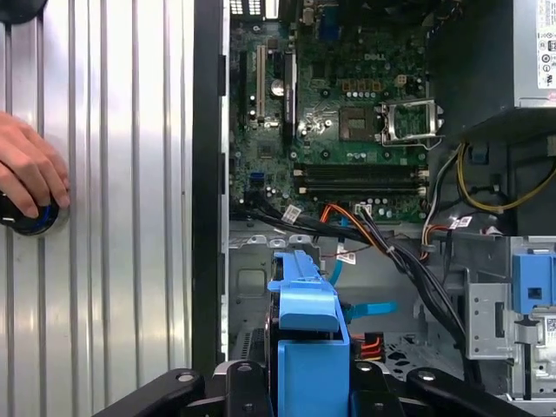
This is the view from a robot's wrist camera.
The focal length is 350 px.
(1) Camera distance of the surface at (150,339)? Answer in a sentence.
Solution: The surface at (150,339) appears at a camera distance of 42.8 cm.
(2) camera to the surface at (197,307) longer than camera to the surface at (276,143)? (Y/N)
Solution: N.
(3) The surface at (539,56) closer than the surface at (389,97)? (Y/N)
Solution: Y.
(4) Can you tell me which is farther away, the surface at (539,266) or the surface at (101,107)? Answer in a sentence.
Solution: Of the surface at (539,266) and the surface at (101,107), the more remote from the camera is the surface at (101,107).
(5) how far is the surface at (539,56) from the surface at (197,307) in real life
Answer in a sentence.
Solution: The real-world distance between the surface at (197,307) and the surface at (539,56) is approximately 33.9 cm.
